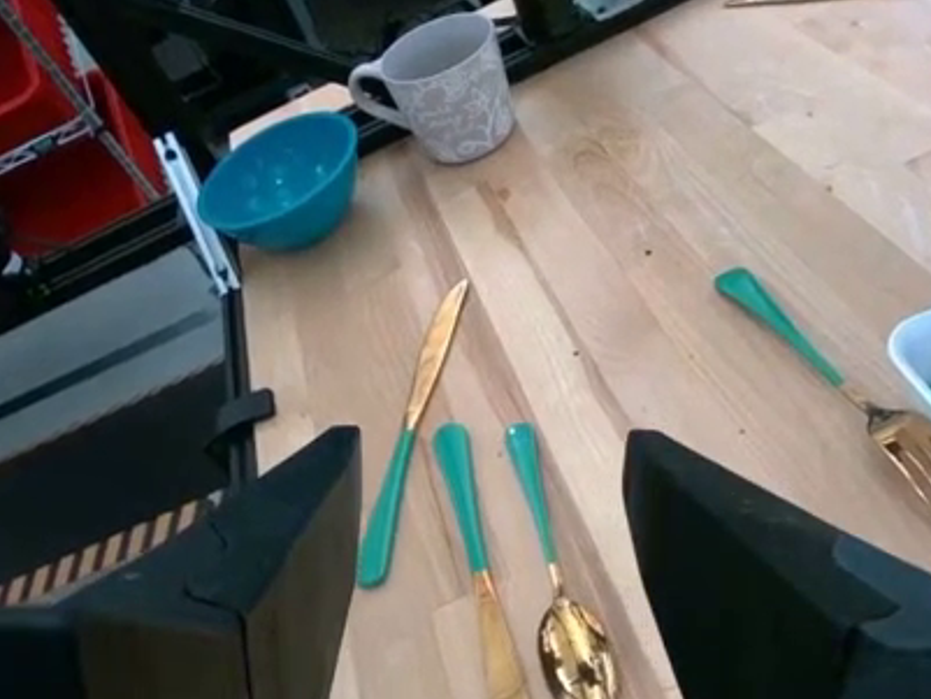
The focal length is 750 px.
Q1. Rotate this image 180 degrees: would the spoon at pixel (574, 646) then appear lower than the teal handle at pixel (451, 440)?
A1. no

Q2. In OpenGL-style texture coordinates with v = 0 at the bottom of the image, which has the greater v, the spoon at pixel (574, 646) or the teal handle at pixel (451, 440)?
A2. the teal handle

